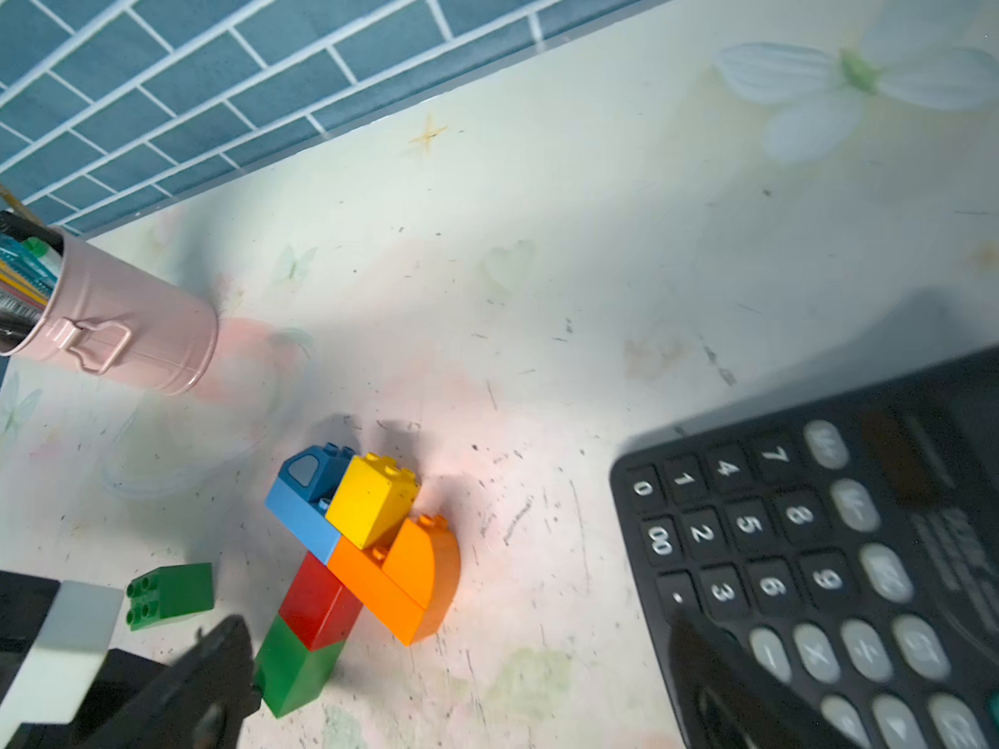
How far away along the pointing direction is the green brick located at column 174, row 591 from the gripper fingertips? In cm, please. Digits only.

14.3

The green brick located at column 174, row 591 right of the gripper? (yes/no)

No

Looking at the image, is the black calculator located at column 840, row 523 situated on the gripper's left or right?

right

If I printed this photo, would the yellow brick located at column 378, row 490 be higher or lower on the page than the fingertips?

Higher

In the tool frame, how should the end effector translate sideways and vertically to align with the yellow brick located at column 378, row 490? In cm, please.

left: 4.2, then down: 6.8

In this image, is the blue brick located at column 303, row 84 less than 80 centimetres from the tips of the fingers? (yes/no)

Yes

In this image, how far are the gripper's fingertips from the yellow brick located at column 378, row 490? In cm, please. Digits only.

15.0

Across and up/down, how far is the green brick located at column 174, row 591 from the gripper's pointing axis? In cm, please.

left: 19.6, then down: 16.5

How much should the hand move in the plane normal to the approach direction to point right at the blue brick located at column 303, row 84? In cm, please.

left: 13.4, then up: 14.6

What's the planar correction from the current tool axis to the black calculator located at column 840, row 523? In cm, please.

right: 14.8, then down: 2.7

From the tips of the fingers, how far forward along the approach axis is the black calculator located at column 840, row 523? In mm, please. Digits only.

61

